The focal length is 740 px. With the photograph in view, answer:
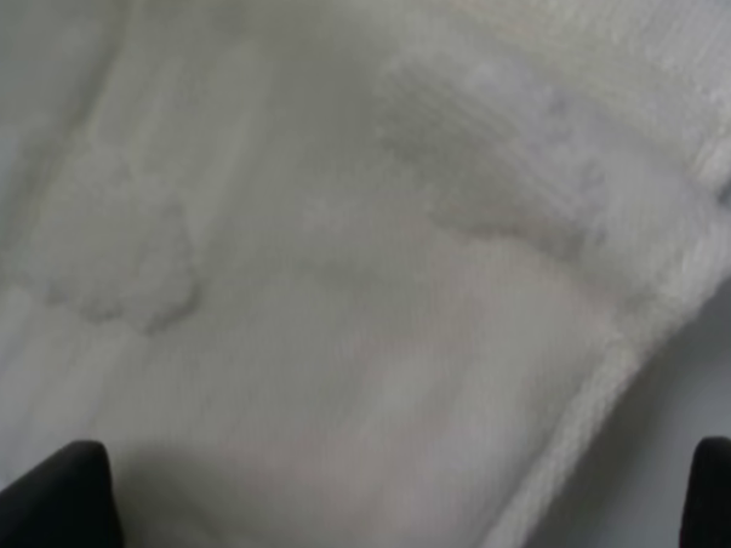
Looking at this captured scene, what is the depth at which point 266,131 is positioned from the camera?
0.131 meters

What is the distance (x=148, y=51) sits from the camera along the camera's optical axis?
0.439 feet

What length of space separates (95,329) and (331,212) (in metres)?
0.052

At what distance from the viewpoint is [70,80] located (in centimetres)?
13.7

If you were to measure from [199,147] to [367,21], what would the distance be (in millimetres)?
38

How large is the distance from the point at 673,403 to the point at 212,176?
0.291ft

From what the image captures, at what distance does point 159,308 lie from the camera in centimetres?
13.8

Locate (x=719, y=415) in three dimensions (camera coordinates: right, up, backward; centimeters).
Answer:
(5.9, -2.3, -12.3)

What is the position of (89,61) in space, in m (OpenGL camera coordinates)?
(-0.050, 0.039, -0.136)

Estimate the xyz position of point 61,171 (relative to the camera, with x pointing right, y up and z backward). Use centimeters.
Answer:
(-5.7, 1.9, -14.1)

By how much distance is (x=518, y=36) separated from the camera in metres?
0.120

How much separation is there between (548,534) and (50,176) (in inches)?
4.46

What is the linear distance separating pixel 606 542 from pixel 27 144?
0.128 metres

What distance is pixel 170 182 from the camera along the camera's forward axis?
5.36 inches

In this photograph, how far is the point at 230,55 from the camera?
13.1 centimetres

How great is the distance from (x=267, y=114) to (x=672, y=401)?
0.278 ft

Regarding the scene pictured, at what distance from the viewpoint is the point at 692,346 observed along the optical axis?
122 mm

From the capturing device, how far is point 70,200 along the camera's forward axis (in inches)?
5.56
